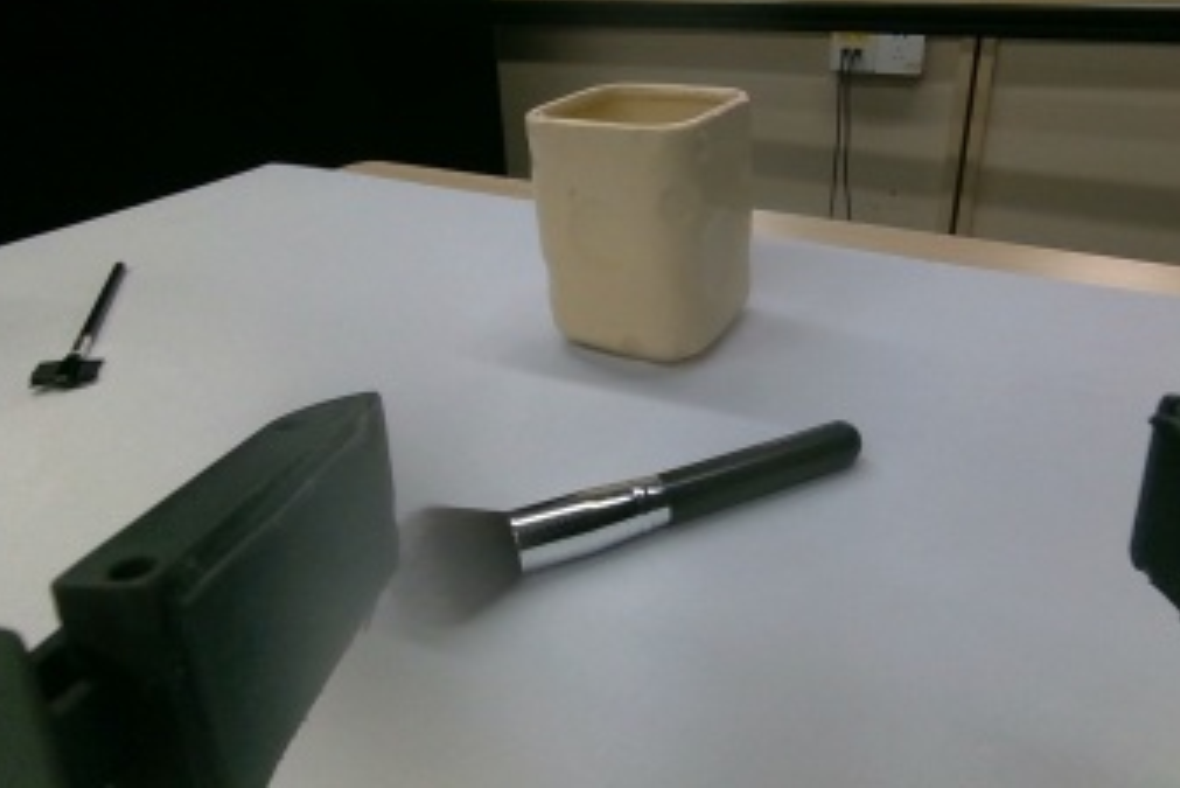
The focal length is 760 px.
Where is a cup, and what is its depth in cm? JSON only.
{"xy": [639, 148], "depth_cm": 29.6}
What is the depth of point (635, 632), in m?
0.221
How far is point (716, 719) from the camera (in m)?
0.195
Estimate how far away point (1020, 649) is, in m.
0.210
